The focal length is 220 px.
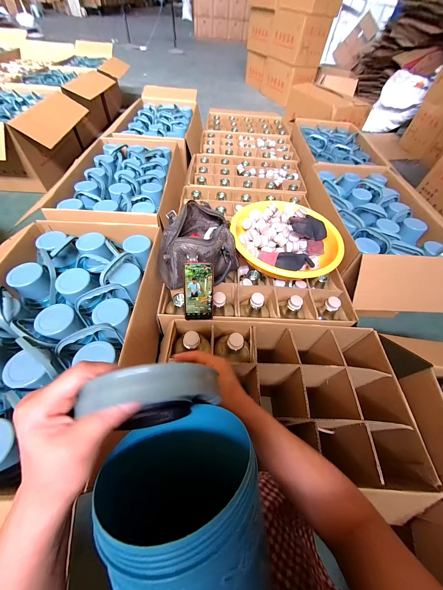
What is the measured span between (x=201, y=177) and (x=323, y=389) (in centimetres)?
104.5

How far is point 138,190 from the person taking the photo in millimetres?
918

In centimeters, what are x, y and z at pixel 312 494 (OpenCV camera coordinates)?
(11.6, 25.4, 27.4)

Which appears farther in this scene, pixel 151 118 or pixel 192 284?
pixel 151 118

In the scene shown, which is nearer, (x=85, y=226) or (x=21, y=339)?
(x=21, y=339)

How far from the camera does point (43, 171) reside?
1409 millimetres

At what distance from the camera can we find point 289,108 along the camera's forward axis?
2010mm

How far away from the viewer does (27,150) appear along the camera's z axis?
1282 millimetres

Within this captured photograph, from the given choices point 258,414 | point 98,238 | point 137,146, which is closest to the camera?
point 258,414

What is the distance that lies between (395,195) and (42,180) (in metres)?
2.013

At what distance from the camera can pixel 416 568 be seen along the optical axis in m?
0.210

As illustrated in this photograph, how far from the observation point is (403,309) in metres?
1.013

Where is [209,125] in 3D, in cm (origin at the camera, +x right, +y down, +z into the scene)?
(-8.8, -121.5, 154.8)

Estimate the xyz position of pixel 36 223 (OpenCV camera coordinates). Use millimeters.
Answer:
(-601, -233, 701)

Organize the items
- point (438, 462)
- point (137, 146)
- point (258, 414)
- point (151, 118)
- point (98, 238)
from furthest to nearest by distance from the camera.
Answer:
point (151, 118), point (137, 146), point (98, 238), point (438, 462), point (258, 414)

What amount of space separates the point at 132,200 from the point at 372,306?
1.278 metres

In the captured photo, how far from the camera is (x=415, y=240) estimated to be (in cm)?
85.8

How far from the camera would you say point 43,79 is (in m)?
1.691

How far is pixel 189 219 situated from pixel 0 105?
5.415 feet

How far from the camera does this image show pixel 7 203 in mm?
1422

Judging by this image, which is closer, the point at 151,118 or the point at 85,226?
the point at 85,226

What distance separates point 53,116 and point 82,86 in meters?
0.696

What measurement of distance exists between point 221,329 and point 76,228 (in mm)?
625
